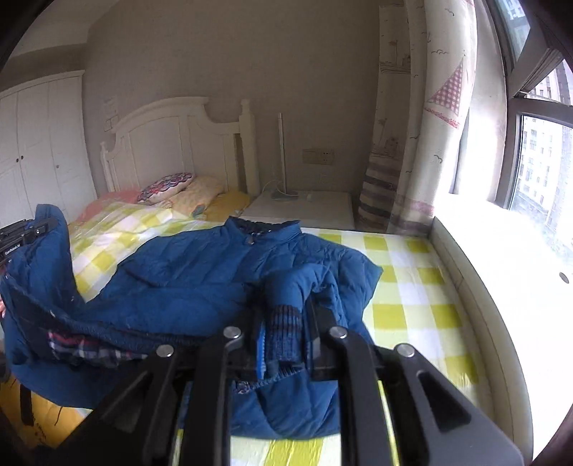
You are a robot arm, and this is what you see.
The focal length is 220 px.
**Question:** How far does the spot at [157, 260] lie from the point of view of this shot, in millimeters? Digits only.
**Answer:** 395

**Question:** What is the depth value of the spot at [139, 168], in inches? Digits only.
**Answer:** 55.7

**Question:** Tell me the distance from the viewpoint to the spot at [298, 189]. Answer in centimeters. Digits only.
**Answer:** 128.3

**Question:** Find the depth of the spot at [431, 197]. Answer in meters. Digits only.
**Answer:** 0.450

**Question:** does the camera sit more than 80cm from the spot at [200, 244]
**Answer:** No

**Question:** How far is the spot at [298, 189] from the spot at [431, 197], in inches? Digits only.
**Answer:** 35.3

